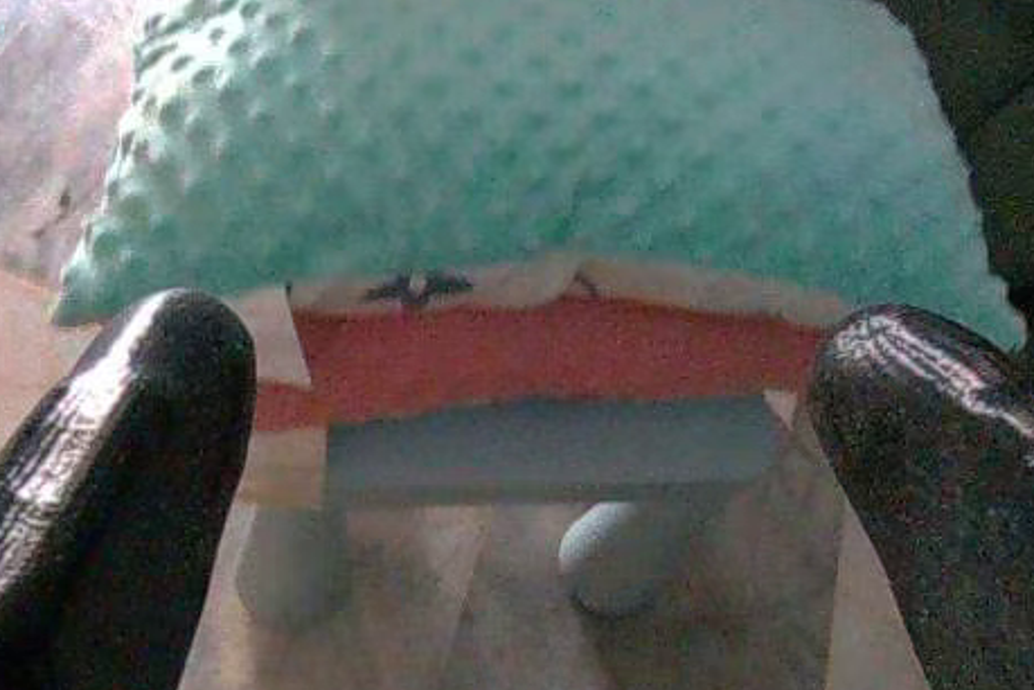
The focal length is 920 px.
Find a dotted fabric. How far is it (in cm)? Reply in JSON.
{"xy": [370, 95], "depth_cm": 38.8}
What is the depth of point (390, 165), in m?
0.377
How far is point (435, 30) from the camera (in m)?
0.409
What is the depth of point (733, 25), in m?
0.439
